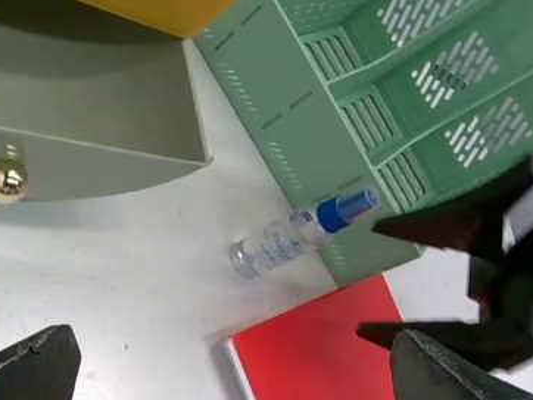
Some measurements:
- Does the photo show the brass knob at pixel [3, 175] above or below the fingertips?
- Above
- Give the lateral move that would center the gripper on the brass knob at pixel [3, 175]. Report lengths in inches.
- Left 4.7 in
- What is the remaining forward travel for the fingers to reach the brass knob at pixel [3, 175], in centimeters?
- Around 13.6 cm
